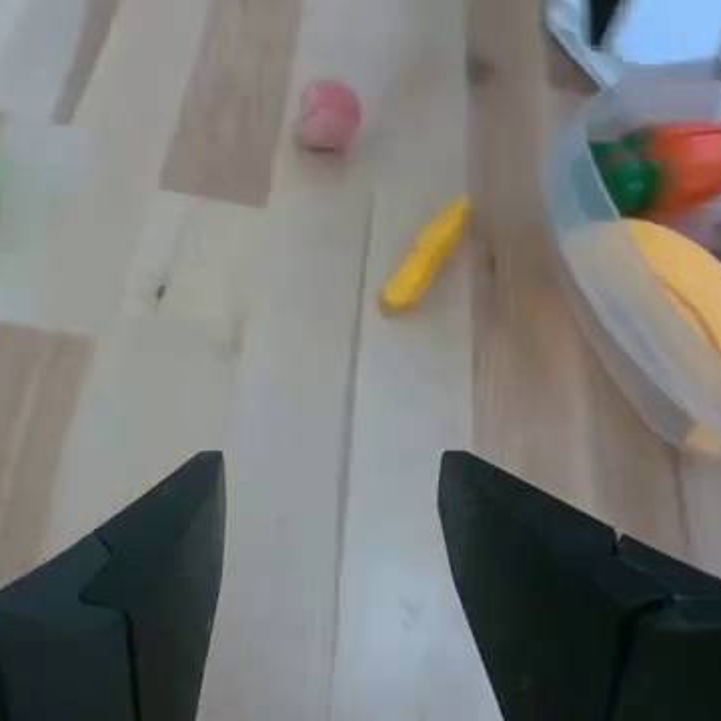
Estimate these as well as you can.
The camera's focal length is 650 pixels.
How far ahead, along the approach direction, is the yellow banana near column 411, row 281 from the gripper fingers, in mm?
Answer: 154
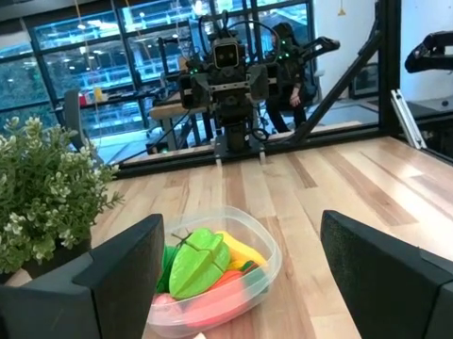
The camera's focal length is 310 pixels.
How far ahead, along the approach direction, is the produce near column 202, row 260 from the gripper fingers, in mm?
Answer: 155
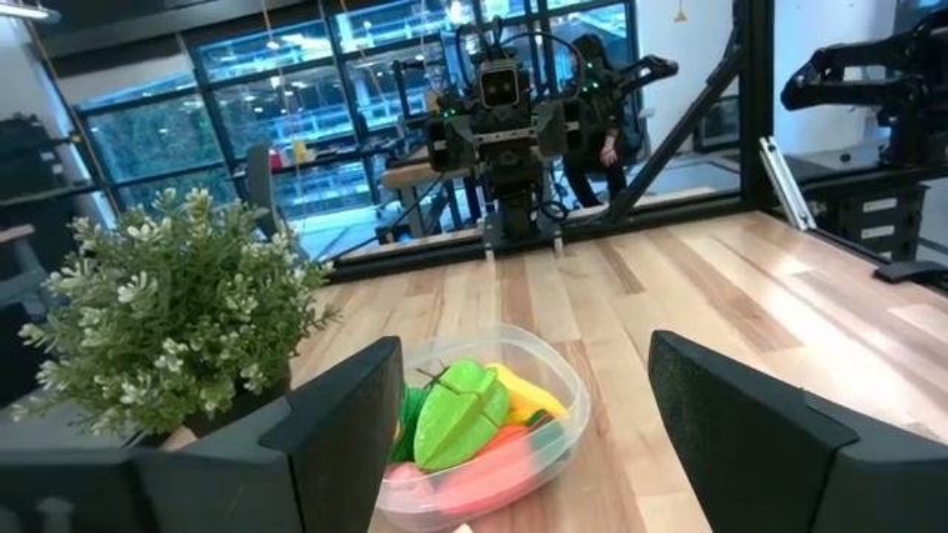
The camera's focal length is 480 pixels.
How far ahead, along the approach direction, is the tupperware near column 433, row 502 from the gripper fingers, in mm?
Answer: 120
